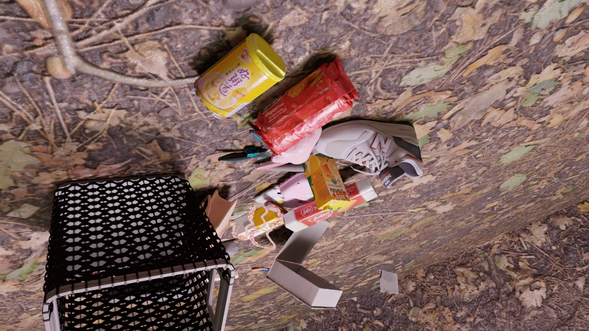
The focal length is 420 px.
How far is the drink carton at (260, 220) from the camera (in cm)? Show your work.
Opposite edges: (232, 233), (282, 214)
Real size ≈ 13.2 cm
Size in pixels = √((282 − 232)² + (233 − 214)²) = 53 px
Distance = focal length × real size ÷ size in pixels = 420 × 13.2 ÷ 53 = 104.6 cm
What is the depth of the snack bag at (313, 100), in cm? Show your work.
Opposite edges: (258, 138), (348, 78)
Real size ≈ 16.6 cm
Size in pixels = √((348 − 258)² + (138 − 78)²) = 108 px
Distance = focal length × real size ÷ size in pixels = 420 × 16.6 ÷ 108 = 64.6 cm
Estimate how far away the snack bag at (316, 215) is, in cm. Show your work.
Opposite edges: (284, 225), (372, 186)
Real size ≈ 22.5 cm
Size in pixels = √((372 − 284)² + (225 − 186)²) = 96 px
Distance = focal length × real size ÷ size in pixels = 420 × 22.5 ÷ 96 = 98.4 cm
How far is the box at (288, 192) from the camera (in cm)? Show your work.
Opposite edges: (255, 201), (306, 176)
Real size ≈ 13.2 cm
Size in pixels = √((306 − 255)² + (201 − 176)²) = 57 px
Distance = focal length × real size ÷ size in pixels = 420 × 13.2 ÷ 57 = 97.3 cm
